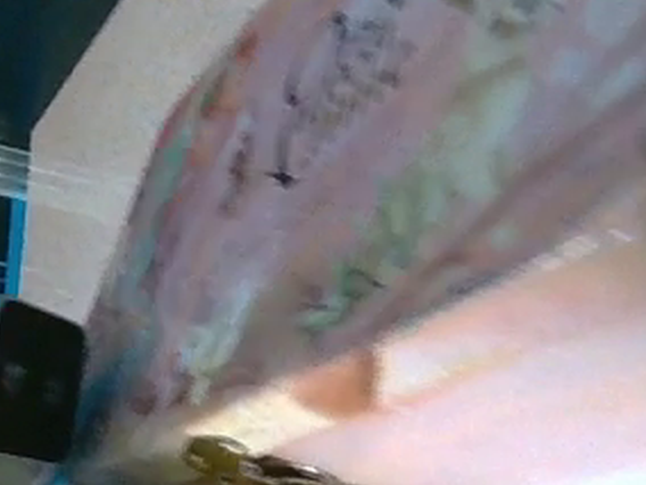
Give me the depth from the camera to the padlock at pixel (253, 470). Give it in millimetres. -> About 201 millimetres.
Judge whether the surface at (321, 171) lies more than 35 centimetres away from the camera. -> No.
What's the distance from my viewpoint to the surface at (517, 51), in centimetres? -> About 16.2 centimetres.
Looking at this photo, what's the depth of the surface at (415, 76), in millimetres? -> About 192 millimetres.
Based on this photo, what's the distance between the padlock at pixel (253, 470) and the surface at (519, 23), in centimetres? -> About 10.8 centimetres.
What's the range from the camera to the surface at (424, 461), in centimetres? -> About 19.0 centimetres.
